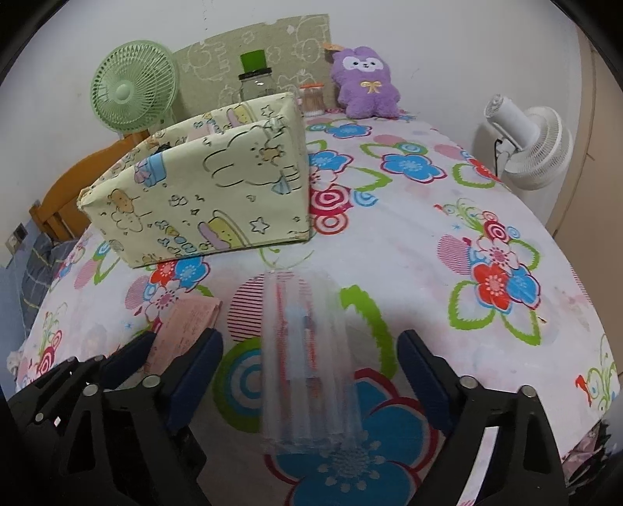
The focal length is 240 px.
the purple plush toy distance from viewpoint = 14.9 in
